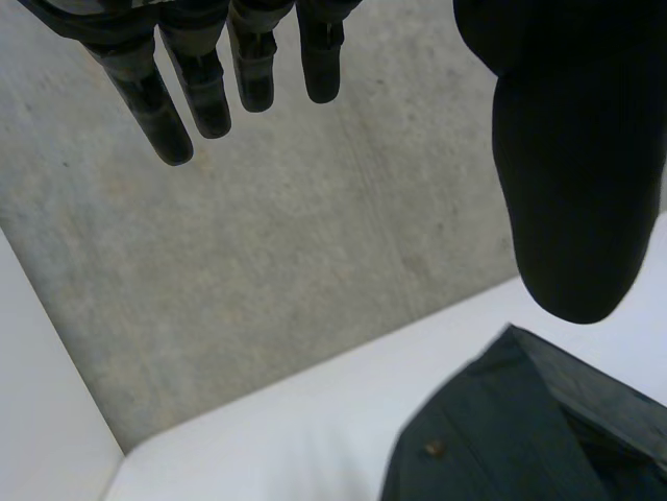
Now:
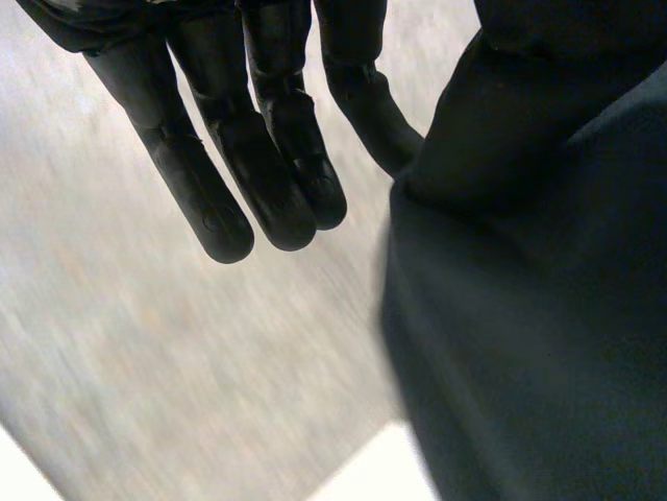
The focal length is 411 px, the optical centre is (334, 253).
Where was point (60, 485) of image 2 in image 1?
[40, 288]
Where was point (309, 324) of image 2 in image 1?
[325, 212]
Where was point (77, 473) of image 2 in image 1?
[58, 281]
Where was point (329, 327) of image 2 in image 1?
[345, 222]
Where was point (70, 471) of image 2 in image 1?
[51, 277]
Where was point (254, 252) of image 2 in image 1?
[291, 117]
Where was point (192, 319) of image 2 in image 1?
[207, 167]
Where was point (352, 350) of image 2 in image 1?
[361, 253]
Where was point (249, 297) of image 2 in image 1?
[272, 164]
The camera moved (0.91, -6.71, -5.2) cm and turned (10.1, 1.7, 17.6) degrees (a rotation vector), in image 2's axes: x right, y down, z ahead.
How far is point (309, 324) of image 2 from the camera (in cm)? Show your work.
Match in image 1: (325, 212)
Lens distortion: small
Corrected for the turn = (325, 212) rotated by (-10.1, -1.7, -17.6) degrees = (312, 290)
Parallax in y = 290 − 324 = -34 px
Pixels from centre = 290 − 253 = 37 px
Depth = (focal length × move down − pixels from centre × move ahead) ÷ parallax = (411 × (-6.71) − 37 × (-5.2)) ÷ (-34) = (-2757.81 − (-192.4)) ÷ (-34) = -2565.41 ÷ (-34) = 75.5 cm
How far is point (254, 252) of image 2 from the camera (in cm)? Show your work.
Match in image 1: (291, 117)
Lens distortion: small
Corrected for the turn = (291, 117) rotated by (-10.1, -1.7, -17.6) degrees = (254, 212)
Parallax in y = 212 − 252 = -40 px
Pixels from centre = 212 − 253 = -41 px
Depth = (focal length × move down − pixels from centre × move ahead) ÷ parallax = (411 × (-6.71) − (-41) × (-5.2)) ÷ (-40) = (-2757.81 − 213.2) ÷ (-40) = -2971.01 ÷ (-40) = 74.3 cm
